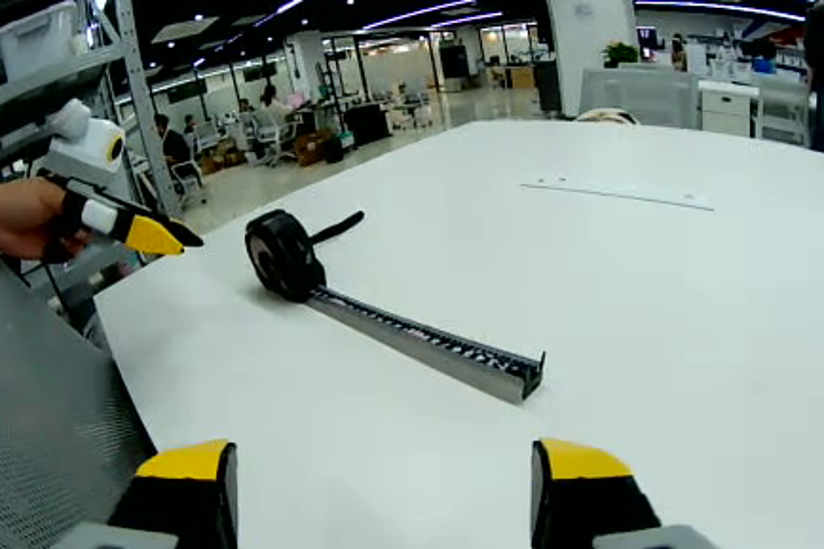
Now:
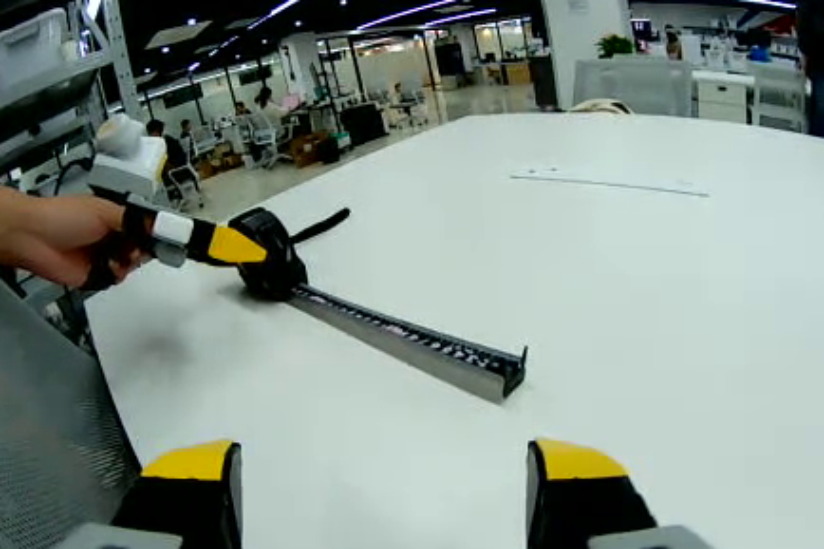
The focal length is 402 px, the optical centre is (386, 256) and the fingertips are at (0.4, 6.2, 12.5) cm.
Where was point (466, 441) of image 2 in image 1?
[478, 445]
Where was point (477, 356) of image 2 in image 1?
[497, 360]
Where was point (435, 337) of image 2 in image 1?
[456, 341]
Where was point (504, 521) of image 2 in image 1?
[508, 521]
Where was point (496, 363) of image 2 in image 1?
[516, 367]
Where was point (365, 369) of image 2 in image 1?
[382, 371]
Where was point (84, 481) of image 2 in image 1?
[100, 478]
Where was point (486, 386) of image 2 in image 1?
[505, 388]
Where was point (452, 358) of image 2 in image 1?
[473, 361]
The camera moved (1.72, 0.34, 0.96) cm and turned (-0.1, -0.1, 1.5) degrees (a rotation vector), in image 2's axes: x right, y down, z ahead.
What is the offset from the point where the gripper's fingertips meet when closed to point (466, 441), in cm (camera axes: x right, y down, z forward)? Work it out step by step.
In image 1: (478, 445)
Lens distortion: too large to triangulate
Estimated depth: about 19.8 cm
Right of the camera: about 4.3 cm
Down from the camera: about 10.0 cm
From the fingertips = (right, down, depth) - fingertips = (4.3, 10.0, 19.8) - (0.4, 6.2, 12.5) = (3.9, 3.8, 7.3) cm
If I closed now, would that point be between the fingertips? no
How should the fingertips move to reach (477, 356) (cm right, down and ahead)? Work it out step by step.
In image 1: (497, 360)
Lens distortion: too large to triangulate
Estimated depth: about 23.9 cm
Right of the camera: about 5.6 cm
Down from the camera: about 6.2 cm
From the fingertips = (right, down, depth) - fingertips = (5.6, 6.2, 23.9) - (0.4, 6.2, 12.5) = (5.2, 0.0, 11.4) cm
If I closed now, would that point be between the fingertips? no
